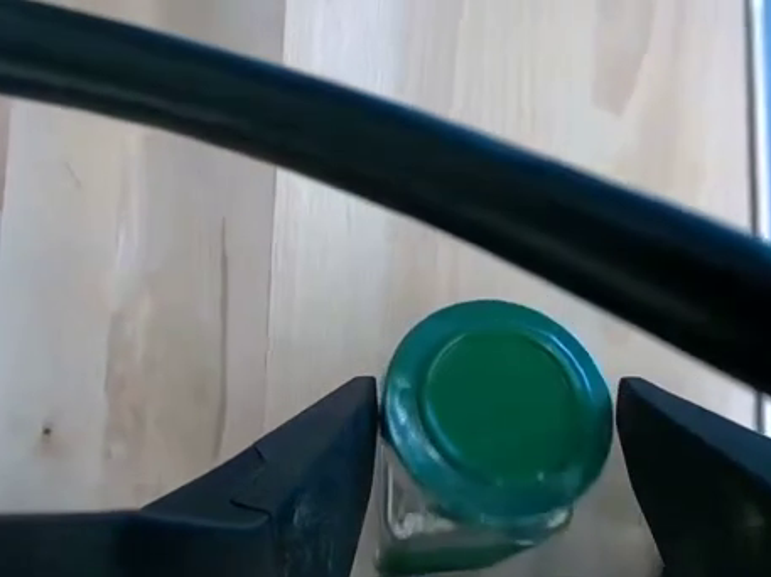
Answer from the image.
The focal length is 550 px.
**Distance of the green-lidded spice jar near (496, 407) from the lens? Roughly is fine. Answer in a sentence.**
I'd estimate 10 centimetres.

